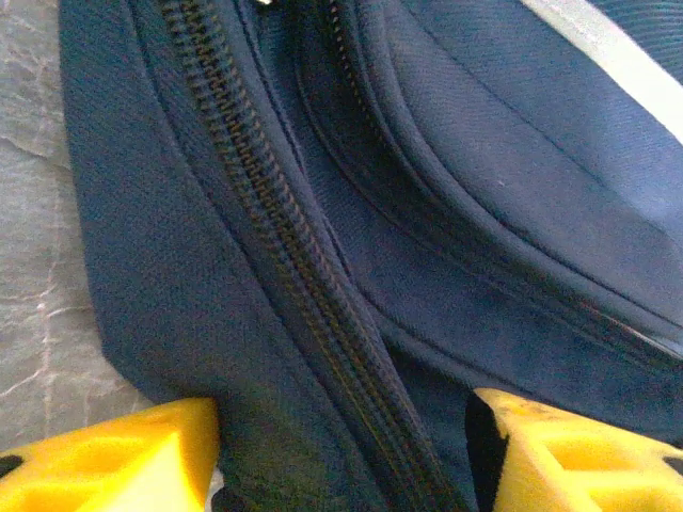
teleop check: sideways distance from claw to the backpack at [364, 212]?
=> right by 0.6 cm
remaining gripper advance to the backpack?
=> about 4.7 cm
